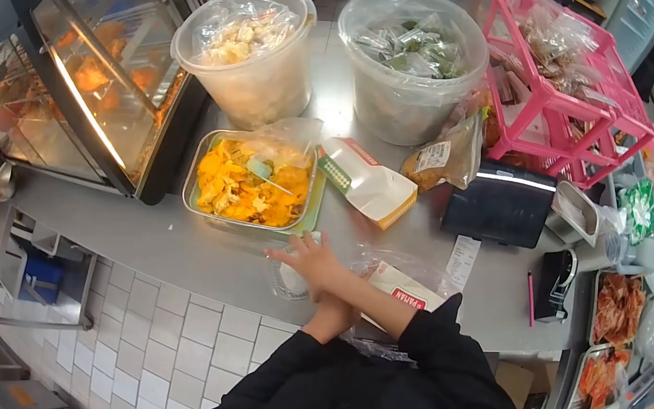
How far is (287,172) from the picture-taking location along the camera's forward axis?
2.054 ft

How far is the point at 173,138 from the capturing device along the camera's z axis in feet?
2.10

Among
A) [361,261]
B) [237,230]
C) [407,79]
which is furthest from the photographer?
[237,230]

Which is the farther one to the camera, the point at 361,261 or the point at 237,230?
the point at 237,230

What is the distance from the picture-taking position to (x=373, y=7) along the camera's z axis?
512 millimetres

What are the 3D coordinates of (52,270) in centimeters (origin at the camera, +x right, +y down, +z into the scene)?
(-148.4, 40.0, 107.6)

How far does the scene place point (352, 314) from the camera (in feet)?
1.51

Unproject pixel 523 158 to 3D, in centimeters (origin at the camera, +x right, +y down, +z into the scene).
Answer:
(46.3, -9.6, 57.6)

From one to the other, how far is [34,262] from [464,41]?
202.7 cm

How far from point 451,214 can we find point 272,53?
45.2 centimetres

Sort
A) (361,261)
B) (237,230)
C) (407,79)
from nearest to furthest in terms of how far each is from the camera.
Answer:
1. (407,79)
2. (361,261)
3. (237,230)

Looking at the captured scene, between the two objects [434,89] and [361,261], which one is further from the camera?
[361,261]

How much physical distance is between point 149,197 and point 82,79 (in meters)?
0.30

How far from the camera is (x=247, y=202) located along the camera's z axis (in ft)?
1.98

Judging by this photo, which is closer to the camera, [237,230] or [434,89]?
[434,89]

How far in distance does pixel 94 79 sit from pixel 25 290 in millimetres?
1406

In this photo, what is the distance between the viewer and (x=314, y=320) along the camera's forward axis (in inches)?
17.95

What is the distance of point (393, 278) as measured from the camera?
1.726 ft

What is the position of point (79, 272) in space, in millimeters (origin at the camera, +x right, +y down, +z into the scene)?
(-1329, 402, 1172)

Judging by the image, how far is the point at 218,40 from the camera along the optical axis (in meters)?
0.53

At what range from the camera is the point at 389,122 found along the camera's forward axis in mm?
589

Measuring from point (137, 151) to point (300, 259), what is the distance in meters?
0.42

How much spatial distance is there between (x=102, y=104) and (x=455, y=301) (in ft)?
2.76
